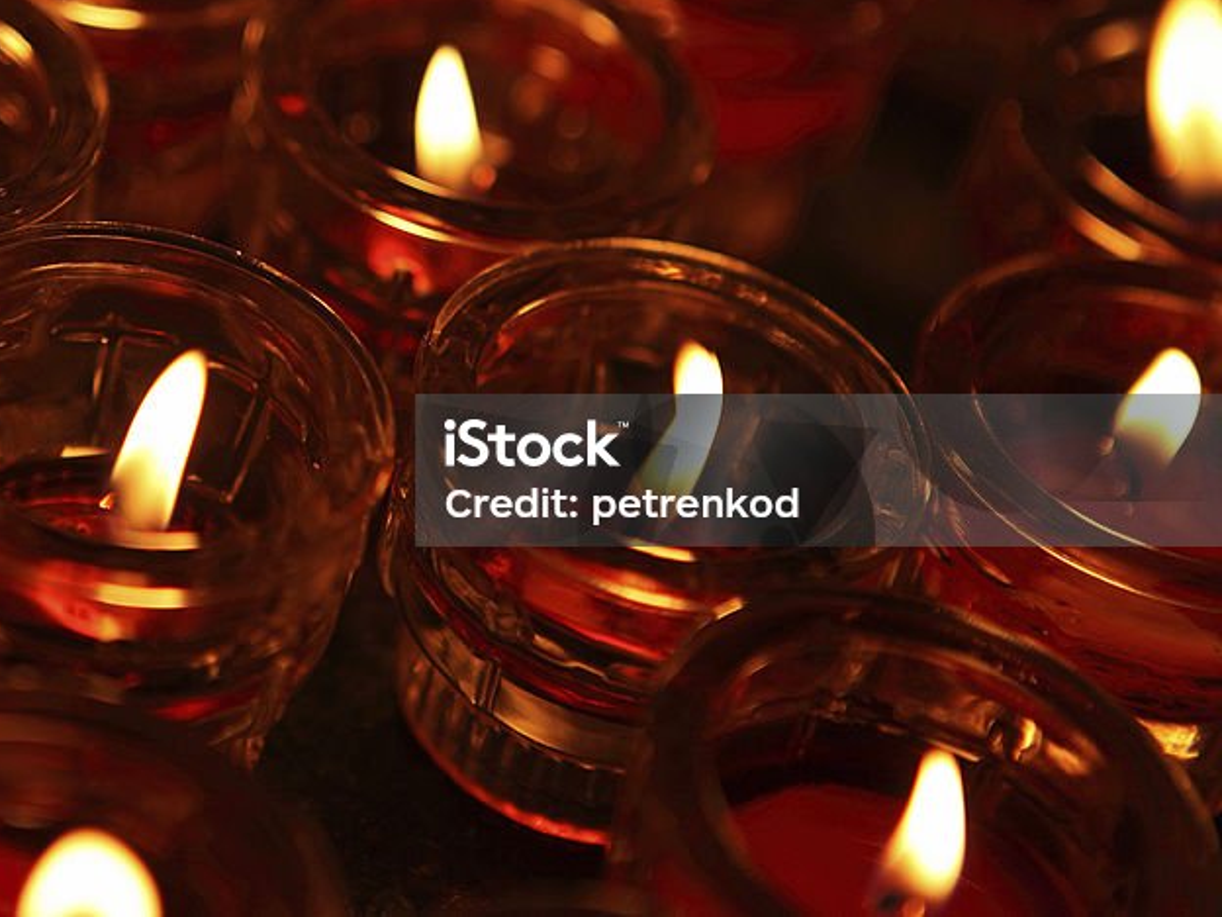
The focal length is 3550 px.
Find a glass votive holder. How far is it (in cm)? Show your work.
Location: (629, 606)
Opposite edges: (467, 786), (760, 275)
Apparent size = sqrt((760 - 467)^2 + (786 - 275)^2) = 589 px
Actual size ≈ 5.8 cm
Depth = focal length * actual size / apparent size = 3550 * 5.8 / 589 = 35.0 cm
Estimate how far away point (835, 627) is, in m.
0.327
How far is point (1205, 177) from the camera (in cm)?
40.3
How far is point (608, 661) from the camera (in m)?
0.335
